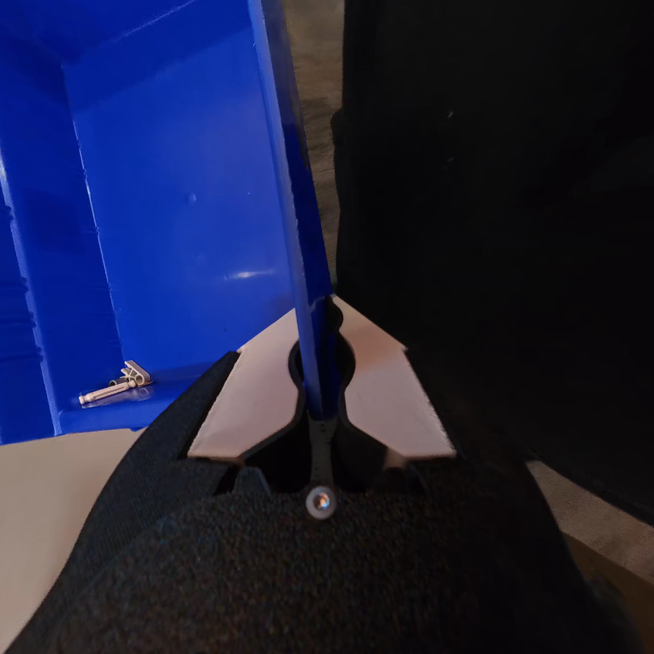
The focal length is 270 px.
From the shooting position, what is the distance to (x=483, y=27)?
12.1 cm

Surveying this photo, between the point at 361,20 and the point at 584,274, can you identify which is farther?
the point at 361,20

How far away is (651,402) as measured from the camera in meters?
0.116

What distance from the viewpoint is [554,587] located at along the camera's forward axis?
0.144ft

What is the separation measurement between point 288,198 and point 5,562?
46.5 cm

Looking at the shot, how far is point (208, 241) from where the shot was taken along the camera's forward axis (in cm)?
20.7

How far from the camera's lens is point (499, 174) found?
134mm

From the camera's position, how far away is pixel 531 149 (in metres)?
0.122

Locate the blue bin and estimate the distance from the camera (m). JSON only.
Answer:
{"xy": [177, 212], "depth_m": 0.211}

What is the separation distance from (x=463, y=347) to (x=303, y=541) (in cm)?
16.7

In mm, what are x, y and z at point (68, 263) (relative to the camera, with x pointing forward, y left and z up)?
(201, 189, 46)

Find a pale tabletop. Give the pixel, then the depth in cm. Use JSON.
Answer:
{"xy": [53, 495], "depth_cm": 29.7}

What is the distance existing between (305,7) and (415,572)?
2.311 m

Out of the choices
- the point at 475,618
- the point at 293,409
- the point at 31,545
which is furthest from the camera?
the point at 31,545

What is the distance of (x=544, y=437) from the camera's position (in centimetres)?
16.3

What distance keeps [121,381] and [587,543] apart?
1773 millimetres

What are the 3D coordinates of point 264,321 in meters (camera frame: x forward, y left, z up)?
(0.198, 0.045, 0.004)

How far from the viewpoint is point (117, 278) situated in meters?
0.222

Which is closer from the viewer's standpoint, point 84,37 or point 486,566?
point 486,566
